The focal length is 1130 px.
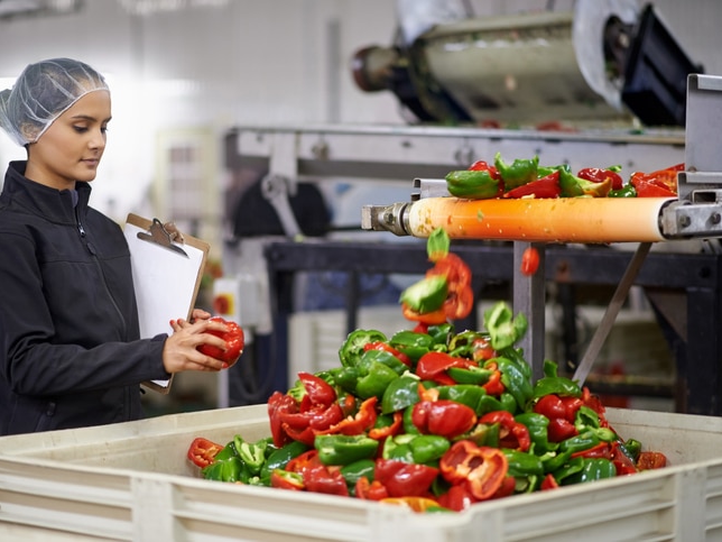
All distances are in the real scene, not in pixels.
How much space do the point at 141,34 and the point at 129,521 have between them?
1069cm

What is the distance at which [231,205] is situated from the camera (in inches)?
198

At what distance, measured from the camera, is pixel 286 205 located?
16.5ft

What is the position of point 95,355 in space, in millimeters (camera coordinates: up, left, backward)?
(-170, 537, -2274)

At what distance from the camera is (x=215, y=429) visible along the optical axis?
97.3 inches

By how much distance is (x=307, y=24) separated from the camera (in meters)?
10.5

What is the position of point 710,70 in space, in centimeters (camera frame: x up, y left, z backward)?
(125, -217, -702)

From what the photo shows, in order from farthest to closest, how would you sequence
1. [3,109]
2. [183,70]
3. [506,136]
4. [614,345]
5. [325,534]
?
[183,70]
[614,345]
[506,136]
[3,109]
[325,534]

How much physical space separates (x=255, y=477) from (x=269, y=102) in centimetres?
903

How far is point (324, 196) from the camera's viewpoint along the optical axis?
536 cm

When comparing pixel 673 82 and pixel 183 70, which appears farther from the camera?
pixel 183 70

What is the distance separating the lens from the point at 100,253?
2.55m

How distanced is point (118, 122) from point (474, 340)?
35.4ft

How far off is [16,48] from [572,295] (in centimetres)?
943

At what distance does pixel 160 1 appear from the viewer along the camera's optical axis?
38.5 ft

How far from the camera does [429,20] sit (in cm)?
534

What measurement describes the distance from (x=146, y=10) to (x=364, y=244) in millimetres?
8110

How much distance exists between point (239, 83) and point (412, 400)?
9589 millimetres

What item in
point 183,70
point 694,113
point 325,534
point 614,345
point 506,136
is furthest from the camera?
point 183,70

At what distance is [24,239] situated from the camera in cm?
233

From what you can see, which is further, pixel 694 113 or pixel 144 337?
pixel 144 337

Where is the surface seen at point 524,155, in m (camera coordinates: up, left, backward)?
(0.44, -0.62, -4.30)

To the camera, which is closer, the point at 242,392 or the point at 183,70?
the point at 242,392
